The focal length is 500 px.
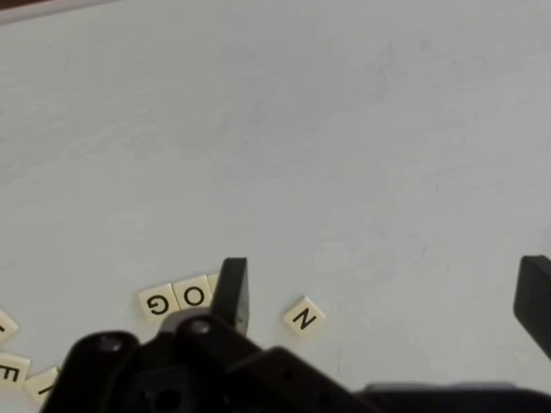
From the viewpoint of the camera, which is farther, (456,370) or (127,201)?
(456,370)

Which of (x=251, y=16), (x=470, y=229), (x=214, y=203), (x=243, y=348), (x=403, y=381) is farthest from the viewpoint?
(x=403, y=381)

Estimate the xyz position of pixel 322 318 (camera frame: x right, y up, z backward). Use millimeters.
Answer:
(27, -65, -290)

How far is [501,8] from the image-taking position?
0.253m

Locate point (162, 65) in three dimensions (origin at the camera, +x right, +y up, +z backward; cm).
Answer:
(-5.3, 6.7, -24.0)

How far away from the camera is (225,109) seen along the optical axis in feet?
0.820

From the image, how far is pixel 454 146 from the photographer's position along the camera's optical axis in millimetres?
271

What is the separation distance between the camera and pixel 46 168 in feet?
0.812

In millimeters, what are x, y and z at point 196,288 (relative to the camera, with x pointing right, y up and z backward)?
(-43, -44, -274)

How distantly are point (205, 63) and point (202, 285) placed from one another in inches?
4.58

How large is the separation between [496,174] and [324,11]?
13.2 centimetres

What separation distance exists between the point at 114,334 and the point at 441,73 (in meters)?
0.214

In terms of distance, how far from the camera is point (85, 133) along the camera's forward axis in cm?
24.5

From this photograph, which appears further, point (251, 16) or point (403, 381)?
point (403, 381)

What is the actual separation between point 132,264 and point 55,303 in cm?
4.5

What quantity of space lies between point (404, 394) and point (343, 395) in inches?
0.61

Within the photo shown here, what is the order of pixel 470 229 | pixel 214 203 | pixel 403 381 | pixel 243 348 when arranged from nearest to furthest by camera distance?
pixel 243 348
pixel 214 203
pixel 470 229
pixel 403 381

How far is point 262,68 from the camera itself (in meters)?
0.247

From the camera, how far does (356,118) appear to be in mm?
260

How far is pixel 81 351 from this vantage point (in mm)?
106

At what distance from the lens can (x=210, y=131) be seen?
0.828 ft

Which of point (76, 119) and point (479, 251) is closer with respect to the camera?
point (76, 119)

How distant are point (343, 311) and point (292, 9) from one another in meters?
0.167
